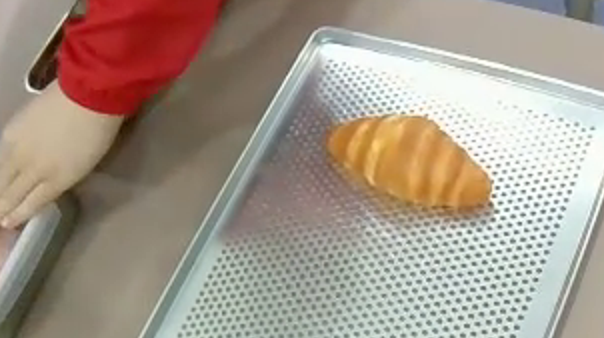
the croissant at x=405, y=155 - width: 67 mm
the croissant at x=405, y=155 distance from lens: 557 mm
